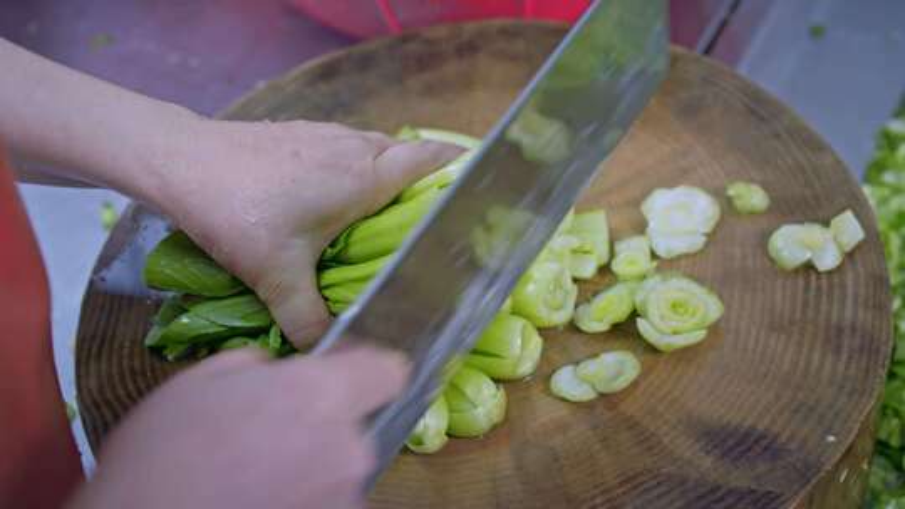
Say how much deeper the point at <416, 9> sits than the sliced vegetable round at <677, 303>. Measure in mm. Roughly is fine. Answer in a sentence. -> The point at <416, 9> sits 240 mm further back.
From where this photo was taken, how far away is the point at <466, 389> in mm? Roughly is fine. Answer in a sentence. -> I'd say 753 mm.
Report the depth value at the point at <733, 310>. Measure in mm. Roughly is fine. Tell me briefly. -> 789 mm, roughly.
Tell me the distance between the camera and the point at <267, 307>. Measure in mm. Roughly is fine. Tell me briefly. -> Somewhere near 777 mm.
